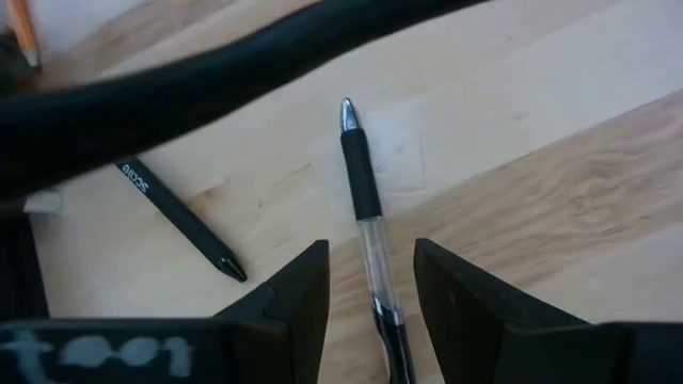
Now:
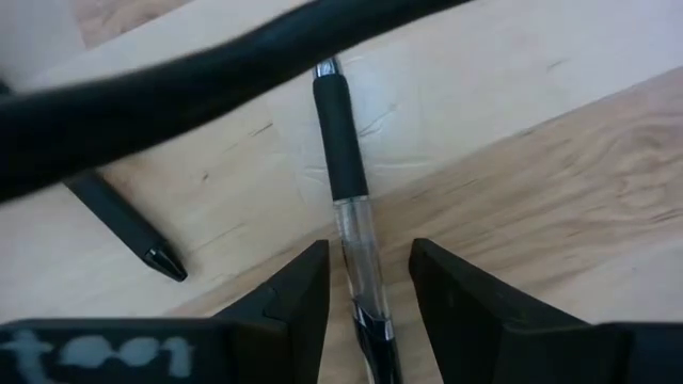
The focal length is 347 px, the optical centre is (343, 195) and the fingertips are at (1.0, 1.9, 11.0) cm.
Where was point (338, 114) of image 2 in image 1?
[360, 157]
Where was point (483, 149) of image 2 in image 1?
[470, 180]
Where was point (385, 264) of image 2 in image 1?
[397, 268]
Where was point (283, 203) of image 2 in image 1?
[319, 223]
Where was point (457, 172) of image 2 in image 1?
[450, 197]
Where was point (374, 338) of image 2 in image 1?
[388, 324]
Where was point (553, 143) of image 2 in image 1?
[523, 174]
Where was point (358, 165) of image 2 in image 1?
[374, 192]
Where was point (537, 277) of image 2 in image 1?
[516, 279]
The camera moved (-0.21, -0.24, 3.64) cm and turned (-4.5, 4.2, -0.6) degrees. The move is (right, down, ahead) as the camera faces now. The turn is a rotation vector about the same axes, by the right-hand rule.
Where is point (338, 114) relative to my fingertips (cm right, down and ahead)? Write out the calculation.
In image 1: (360, 157)
Lens distortion: small
Corrected for the turn = (360, 157) rotated by (4.5, -4.2, 0.6) degrees = (335, 129)
Shift in y = 129 − 114 = 15 px
Pixels from centre = 129 − 195 = -66 px
Depth = (focal length × move down − pixels from centre × move ahead) / shift = (347 × (-0.24) − (-66) × 3.64) / 15 = (-83.28 − (-240.24)) / 15 = 156.96 / 15 = 10.5 cm
Right of the camera = (x − centre x) × depth / focal length = (338 − 343) × 10.5 / 347 = -0.2 cm
Down from the camera = (y − centre y) × depth / focal length = (114 − 195) × 10.5 / 347 = -2.5 cm
From the fingertips = (right, down, depth) − fingertips = (-0.2, -2.5, 10.5) − (1.0, 1.9, 11.0) = (-1.2, -4.4, -0.5) cm
Between the fingers? no
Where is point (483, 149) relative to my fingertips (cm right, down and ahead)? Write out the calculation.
In image 1: (470, 180)
Lens distortion: small
Corrected for the turn = (470, 180) rotated by (4.5, -4.2, 0.6) degrees = (443, 154)
Shift in x = 443 − 483 = -40 px
Pixels from centre = 443 − 343 = 100 px
Depth = (focal length × move right − pixels from centre × move ahead) / shift = (347 × (-0.21) − 100 × 3.64) / (-40) = (-72.87 − 364) / (-40) = -436.87 / (-40) = 10.9 cm
Right of the camera = (x − centre x) × depth / focal length = (483 − 343) × 10.9 / 347 = 4.4 cm
Down from the camera = (y − centre y) × depth / focal length = (149 − 195) × 10.9 / 347 = -1.4 cm
From the fingertips = (right, down, depth) − fingertips = (4.4, -1.4, 10.9) − (1.0, 1.9, 11.0) = (3.4, -3.3, -0.1) cm
Between the fingers? no
